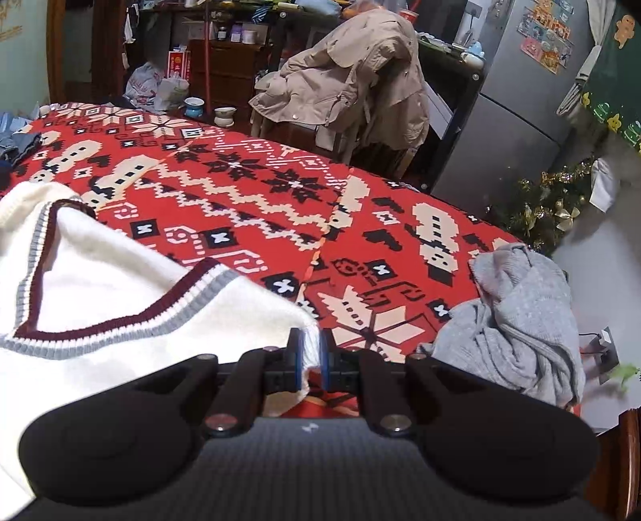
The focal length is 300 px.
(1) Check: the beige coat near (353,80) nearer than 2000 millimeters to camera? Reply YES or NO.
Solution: YES
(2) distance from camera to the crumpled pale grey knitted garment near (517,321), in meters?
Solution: 0.207 meters
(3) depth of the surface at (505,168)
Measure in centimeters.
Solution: 114.4 centimeters
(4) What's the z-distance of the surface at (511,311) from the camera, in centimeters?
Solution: 21.3 centimeters
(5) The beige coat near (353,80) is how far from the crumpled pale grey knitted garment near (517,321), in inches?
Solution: 29.4 inches
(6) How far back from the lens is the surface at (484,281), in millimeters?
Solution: 270 millimeters
